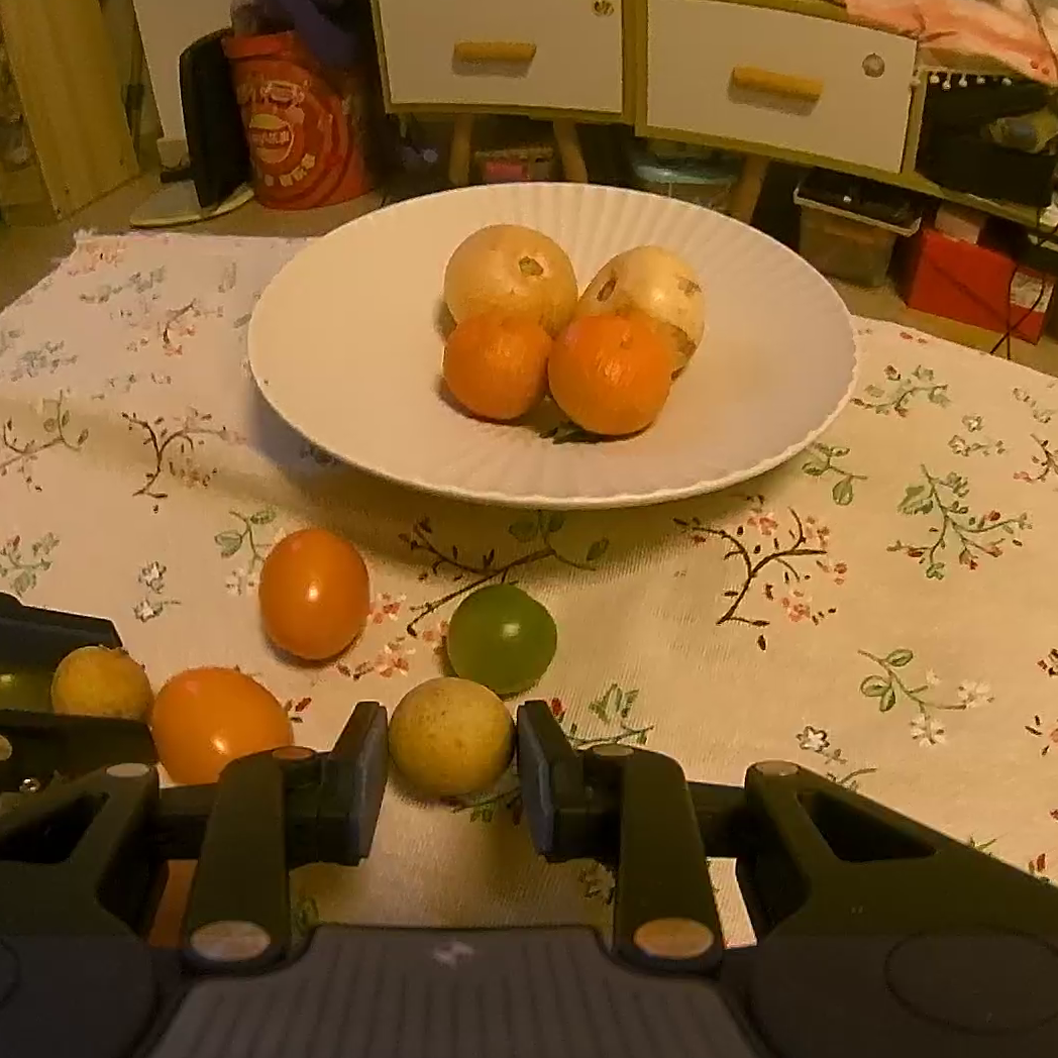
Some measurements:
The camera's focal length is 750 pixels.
If the image is revealed gradually from the bottom up, which of the small orange fruit at (610, 360) or the green fruit at (504, 634) appears first?
(1) the green fruit
(2) the small orange fruit
1
Taking the top-left corner as the origin, which would have the minimum y pixel coordinate, the small orange fruit at (610, 360) or the green fruit at (504, 634)?
(1) the small orange fruit
(2) the green fruit
1
